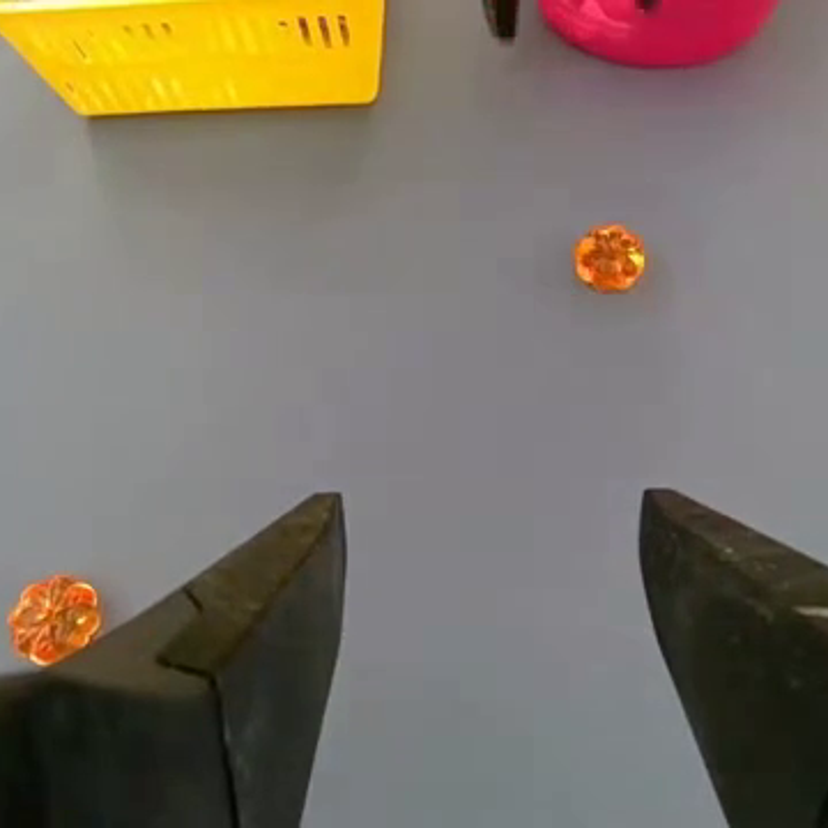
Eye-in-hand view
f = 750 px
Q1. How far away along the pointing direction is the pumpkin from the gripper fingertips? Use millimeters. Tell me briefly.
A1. Approx. 156mm.

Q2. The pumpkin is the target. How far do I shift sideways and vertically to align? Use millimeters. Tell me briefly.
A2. Slide 51mm right and 17mm up.

